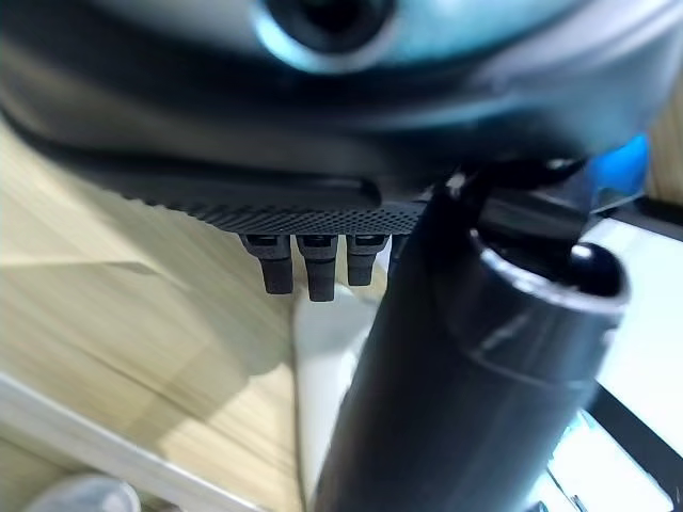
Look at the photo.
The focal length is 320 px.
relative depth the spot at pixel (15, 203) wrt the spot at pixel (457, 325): 6 cm.
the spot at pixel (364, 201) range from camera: 6 cm.
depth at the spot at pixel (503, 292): 5 cm.
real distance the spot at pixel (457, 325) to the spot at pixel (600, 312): 2 cm.
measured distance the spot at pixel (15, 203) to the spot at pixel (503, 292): 16 cm.
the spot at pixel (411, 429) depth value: 7 cm.
